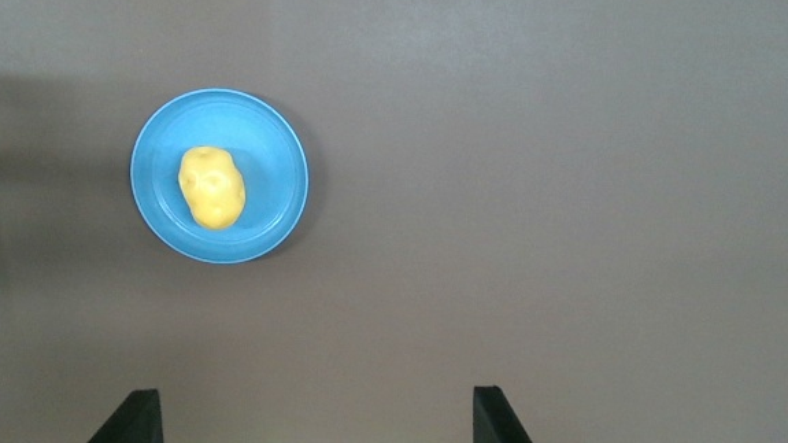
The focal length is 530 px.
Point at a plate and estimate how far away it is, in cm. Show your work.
Pixel: (232, 120)
Edge pixels: (130, 176), (307, 176)
Size in the image = 307 − 130 = 177 px
Physical size ≈ 19.7 cm
Depth = focal length × physical size ÷ size in the image = 530 × 19.7 ÷ 177 = 59.0 cm
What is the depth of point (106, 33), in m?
0.578
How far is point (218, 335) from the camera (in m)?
0.655
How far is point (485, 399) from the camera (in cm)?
13.9
